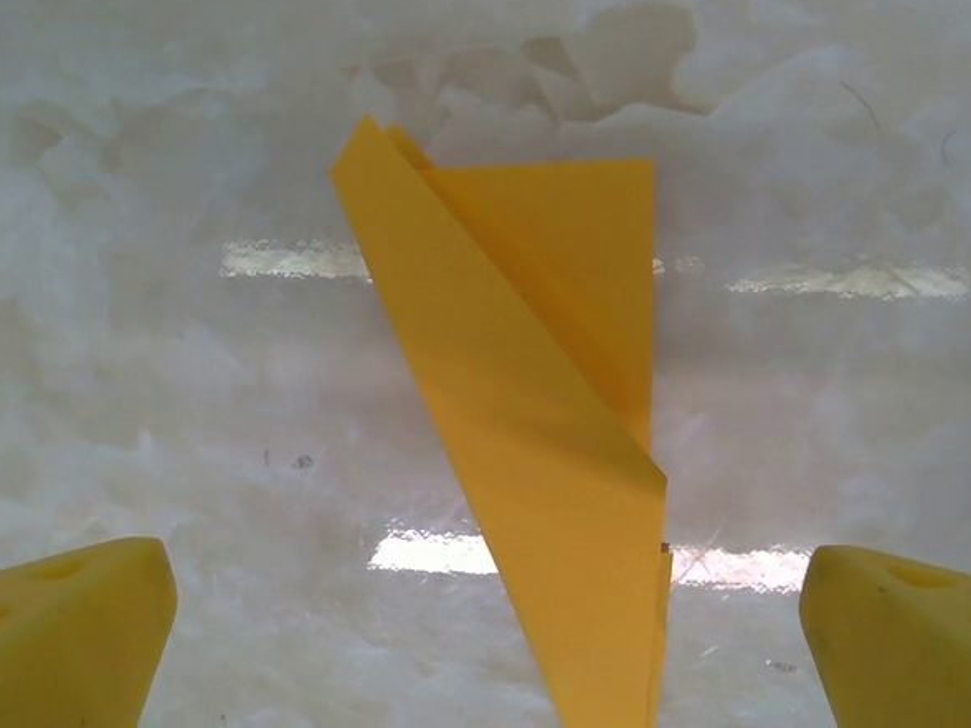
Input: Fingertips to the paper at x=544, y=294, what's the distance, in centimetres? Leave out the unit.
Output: 6.9
